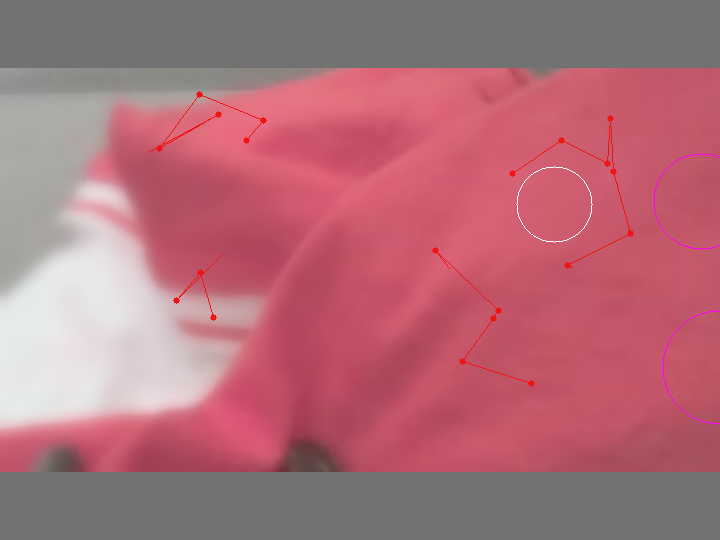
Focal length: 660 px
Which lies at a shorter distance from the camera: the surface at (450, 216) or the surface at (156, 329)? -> The surface at (450, 216)
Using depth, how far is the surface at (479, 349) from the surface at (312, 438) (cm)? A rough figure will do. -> 3 centimeters
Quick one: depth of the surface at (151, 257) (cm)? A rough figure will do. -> 14 centimeters
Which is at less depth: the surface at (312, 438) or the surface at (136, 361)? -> The surface at (312, 438)
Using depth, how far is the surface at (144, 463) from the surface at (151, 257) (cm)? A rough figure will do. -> 5 centimeters
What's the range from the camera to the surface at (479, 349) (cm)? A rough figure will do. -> 10 centimeters
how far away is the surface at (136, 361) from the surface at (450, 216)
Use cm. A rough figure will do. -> 8 centimeters
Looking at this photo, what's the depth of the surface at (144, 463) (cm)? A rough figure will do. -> 9 centimeters
